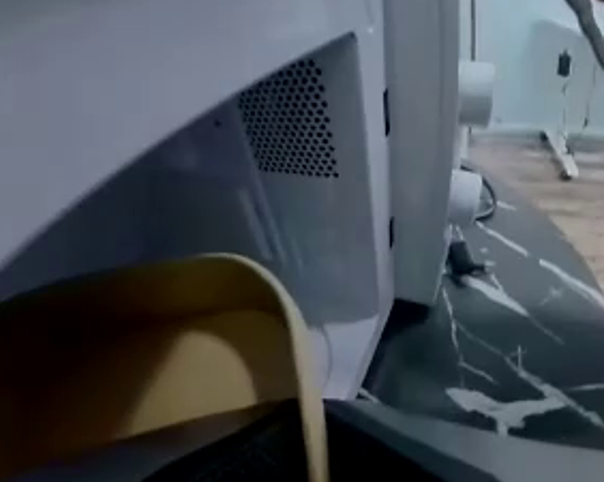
<question>is the camera less than 20 cm away from the point at (172, 337)</question>
<answer>Yes</answer>
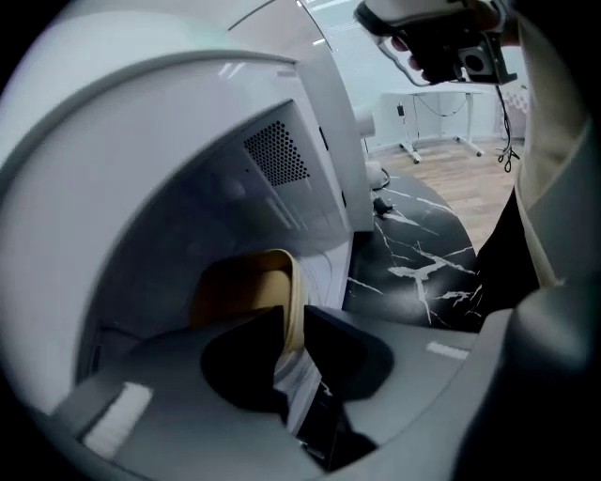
<question>is the camera less than 10 cm away from the point at (355, 195)</question>
<answer>No</answer>
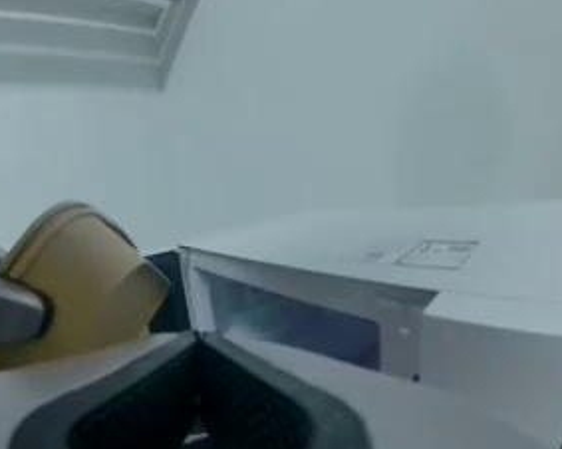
<question>is the camera less than 4.2 cm away from the point at (153, 376)</question>
<answer>No</answer>
